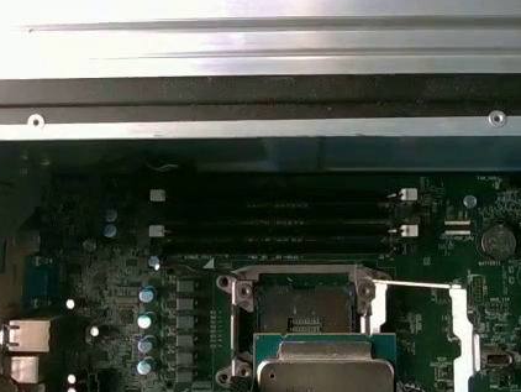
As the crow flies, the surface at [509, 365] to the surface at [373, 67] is 7.8 in.
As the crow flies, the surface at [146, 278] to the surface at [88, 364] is 2.4 in.
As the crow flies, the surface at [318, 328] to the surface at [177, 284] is 3.4 in.
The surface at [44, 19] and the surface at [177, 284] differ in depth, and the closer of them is the surface at [177, 284].
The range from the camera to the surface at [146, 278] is 11.6 in.
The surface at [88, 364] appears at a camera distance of 11.6 in.
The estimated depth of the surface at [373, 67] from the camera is 12.2 in.
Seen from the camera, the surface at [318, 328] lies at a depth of 11.1 in.
